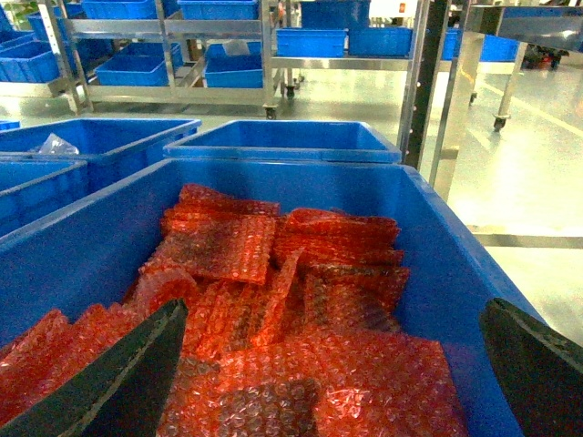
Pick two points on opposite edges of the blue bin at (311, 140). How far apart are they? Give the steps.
True size ≈ 35.2 cm
Edges: (183, 138), (389, 142)
Size in pixels = √((389 − 183)² + (142 − 138)²) = 206 px
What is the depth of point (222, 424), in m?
0.21
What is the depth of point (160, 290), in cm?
31.3
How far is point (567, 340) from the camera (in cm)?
8.2
